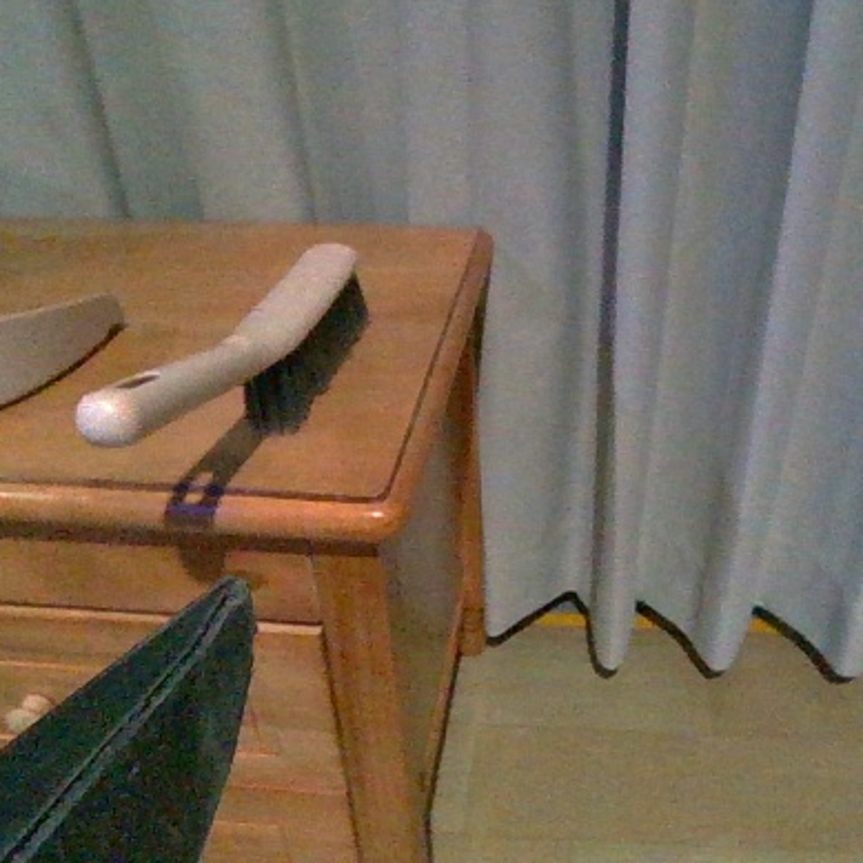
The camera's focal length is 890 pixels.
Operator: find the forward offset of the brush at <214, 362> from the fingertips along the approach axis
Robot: About 29.0cm.
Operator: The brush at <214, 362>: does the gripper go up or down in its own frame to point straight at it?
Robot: It's down.
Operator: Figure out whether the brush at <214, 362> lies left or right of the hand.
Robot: Looks like left.
